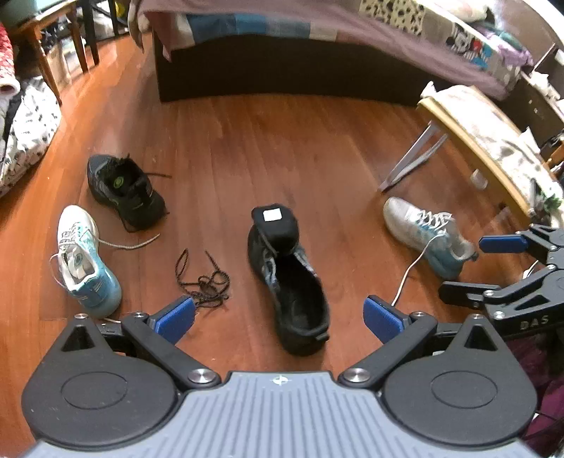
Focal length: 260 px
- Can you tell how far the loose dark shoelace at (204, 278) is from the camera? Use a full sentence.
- In this image, the depth of the loose dark shoelace at (204, 278) is roughly 0.500 m.
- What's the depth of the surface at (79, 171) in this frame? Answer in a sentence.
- The distance between the camera and the surface at (79, 171) comes out to 0.569 m.
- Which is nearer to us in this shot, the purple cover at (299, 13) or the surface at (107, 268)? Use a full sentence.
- Looking at the purple cover at (299, 13) and the surface at (107, 268), what sits nearer the lens is the surface at (107, 268).
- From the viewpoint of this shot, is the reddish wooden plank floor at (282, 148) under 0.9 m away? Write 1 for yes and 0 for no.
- 1
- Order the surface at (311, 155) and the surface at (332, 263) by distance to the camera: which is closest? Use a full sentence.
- Looking at the surface at (311, 155) and the surface at (332, 263), what sits nearer the lens is the surface at (332, 263).
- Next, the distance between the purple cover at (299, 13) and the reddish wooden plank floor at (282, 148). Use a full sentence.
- The vector from the purple cover at (299, 13) to the reddish wooden plank floor at (282, 148) has a length of 0.450 m.
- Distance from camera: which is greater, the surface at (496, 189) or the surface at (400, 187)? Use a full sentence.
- Of the surface at (496, 189) and the surface at (400, 187), the more distant from the viewpoint is the surface at (400, 187).
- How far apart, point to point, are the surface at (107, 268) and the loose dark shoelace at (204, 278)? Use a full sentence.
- The real-world distance between the surface at (107, 268) and the loose dark shoelace at (204, 278) is approximately 0.210 m.
